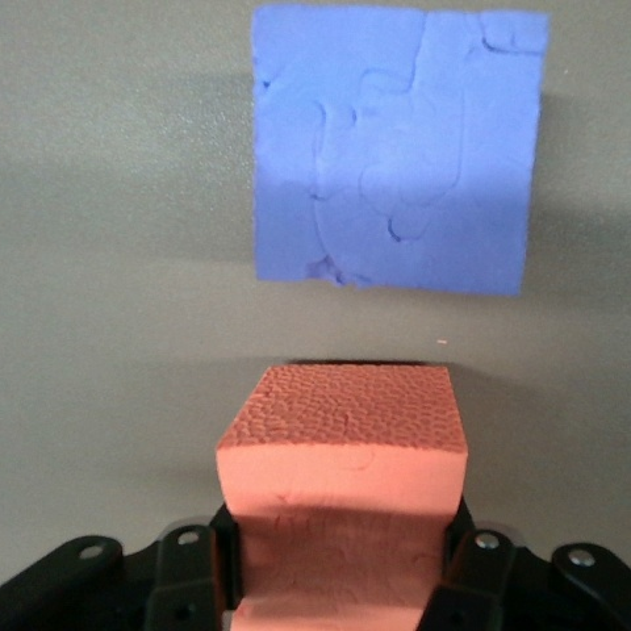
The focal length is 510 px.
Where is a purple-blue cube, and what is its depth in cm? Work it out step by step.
Location: (397, 115)
Edge pixels: (256, 145), (534, 153)
Size in pixels = √((534 − 256)² + (153 − 145)²) = 278 px
Physical size ≈ 6.0 cm
Depth = focal length × physical size ÷ size in pixels = 510 × 6.0 ÷ 278 = 11.0 cm
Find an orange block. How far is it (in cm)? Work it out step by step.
Location: (342, 456)
Edge pixels: (225, 497), (459, 497)
Size in pixels = 459 − 225 = 234 px
Physical size ≈ 5.5 cm
Depth = focal length × physical size ÷ size in pixels = 510 × 5.5 ÷ 234 = 12.0 cm
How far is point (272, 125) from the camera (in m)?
0.11
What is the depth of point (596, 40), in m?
0.15
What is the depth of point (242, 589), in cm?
12.6
